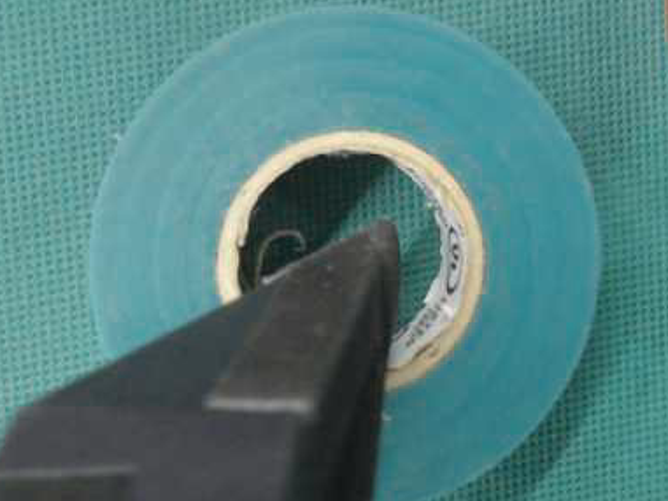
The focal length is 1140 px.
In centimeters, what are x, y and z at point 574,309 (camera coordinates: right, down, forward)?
(3.5, 0.8, 16.3)

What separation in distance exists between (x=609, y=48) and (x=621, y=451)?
0.065 meters

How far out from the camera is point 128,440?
86mm

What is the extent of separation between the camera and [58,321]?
0.170 metres

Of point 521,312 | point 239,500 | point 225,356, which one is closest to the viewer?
point 239,500

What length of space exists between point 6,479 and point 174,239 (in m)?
0.086

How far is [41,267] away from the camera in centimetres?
16.9

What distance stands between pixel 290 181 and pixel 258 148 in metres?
0.010

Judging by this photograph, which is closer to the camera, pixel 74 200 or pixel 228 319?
pixel 228 319

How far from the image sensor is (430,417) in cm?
16.3

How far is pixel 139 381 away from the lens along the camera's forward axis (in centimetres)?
9.6

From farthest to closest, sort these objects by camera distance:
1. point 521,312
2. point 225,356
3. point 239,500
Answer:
point 521,312 > point 225,356 > point 239,500

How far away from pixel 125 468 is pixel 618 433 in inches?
4.67

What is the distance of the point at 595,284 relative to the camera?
0.162 meters

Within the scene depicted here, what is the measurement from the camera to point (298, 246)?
17.3 cm

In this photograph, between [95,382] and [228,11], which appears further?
[228,11]

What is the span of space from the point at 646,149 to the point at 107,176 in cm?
8.3

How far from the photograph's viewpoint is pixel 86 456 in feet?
0.274

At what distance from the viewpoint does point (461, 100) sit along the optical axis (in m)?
0.162

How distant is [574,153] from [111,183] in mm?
66

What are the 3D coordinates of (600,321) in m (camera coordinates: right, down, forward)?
(0.043, 0.011, 0.181)

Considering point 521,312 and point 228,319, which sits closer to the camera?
point 228,319

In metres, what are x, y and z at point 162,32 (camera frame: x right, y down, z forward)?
(-0.025, -0.032, 0.168)
